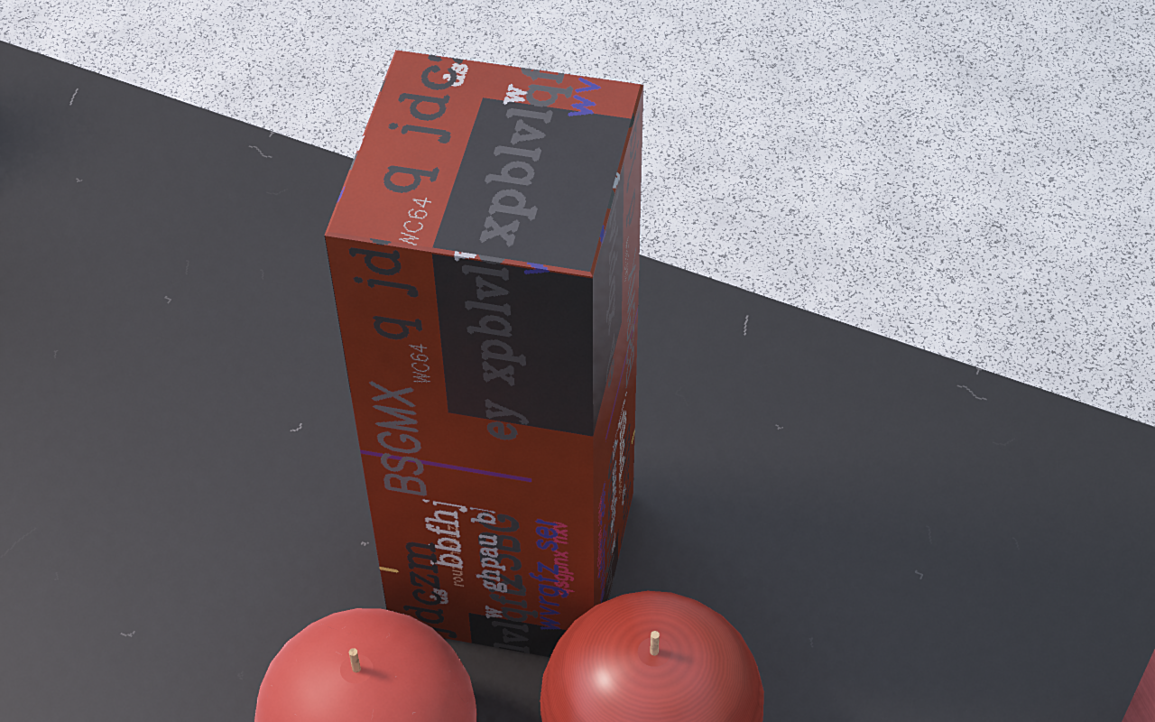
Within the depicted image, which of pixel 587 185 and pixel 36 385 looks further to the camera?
pixel 36 385

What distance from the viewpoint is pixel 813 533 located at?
0.683m

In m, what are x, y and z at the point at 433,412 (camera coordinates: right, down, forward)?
(-0.041, 0.015, 0.555)

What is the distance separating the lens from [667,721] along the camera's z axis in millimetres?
574

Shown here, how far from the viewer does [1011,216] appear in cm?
163.2

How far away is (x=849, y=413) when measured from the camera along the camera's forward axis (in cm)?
71.4

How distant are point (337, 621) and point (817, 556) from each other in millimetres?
176

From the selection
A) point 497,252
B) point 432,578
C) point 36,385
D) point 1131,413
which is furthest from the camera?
point 1131,413

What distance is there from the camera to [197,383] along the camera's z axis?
2.380 ft

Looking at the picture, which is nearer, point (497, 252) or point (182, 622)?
point (497, 252)

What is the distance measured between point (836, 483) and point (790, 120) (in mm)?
1043

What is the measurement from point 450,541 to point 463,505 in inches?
0.88

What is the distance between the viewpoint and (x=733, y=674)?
0.586 m

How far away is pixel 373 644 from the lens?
0.587 metres

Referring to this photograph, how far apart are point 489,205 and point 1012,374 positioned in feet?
3.568

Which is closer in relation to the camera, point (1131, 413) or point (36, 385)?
point (36, 385)

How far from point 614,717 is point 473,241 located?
0.160 m

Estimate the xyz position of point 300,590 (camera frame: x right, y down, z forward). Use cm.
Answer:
(-9.5, 7.9, 67.0)

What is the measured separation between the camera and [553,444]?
1.820 feet

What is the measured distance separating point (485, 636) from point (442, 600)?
2.3cm

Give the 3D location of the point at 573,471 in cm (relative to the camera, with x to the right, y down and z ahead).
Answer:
(-0.1, 3.2, 56.3)

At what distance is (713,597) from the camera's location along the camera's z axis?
667mm

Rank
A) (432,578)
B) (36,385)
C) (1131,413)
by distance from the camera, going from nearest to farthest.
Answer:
(432,578), (36,385), (1131,413)
